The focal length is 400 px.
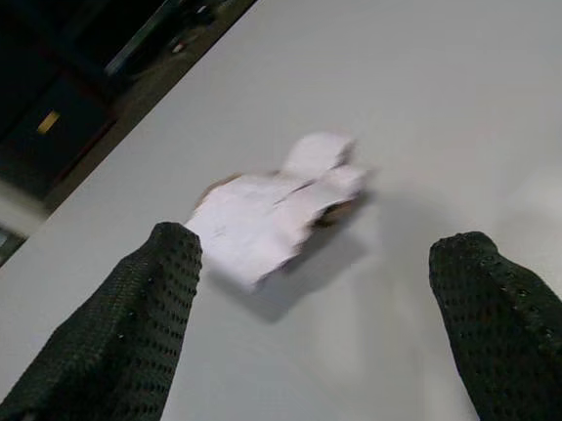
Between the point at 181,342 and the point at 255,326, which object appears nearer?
the point at 181,342

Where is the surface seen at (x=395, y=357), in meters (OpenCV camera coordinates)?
(0.039, 0.050, 0.133)

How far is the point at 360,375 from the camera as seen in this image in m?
0.14

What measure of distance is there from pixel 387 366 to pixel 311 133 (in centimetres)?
14.8

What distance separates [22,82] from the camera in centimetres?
85.2

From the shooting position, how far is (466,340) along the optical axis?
3.28 inches

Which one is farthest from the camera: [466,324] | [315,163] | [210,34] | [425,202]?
[210,34]

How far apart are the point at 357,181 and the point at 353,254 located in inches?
1.42

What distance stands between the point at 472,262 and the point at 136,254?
69mm

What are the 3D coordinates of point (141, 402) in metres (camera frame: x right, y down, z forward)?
(-0.024, 0.033, 0.068)

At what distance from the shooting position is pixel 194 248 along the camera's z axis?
0.317 feet

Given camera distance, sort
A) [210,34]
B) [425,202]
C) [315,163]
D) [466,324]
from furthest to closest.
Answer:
[210,34] > [315,163] > [425,202] > [466,324]

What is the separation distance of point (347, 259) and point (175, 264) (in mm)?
100

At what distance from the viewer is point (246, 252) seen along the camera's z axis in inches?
6.86

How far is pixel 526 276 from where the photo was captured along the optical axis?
0.238 ft

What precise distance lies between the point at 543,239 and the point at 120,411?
0.13 m

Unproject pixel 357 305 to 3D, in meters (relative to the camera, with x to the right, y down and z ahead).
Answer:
(0.030, 0.037, 0.155)

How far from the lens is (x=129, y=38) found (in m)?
0.99

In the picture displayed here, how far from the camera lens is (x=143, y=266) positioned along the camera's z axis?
0.08m

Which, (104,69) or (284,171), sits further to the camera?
(104,69)

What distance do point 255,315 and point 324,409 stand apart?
0.06 meters

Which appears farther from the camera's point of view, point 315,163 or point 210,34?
point 210,34

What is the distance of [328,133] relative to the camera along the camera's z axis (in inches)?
8.94
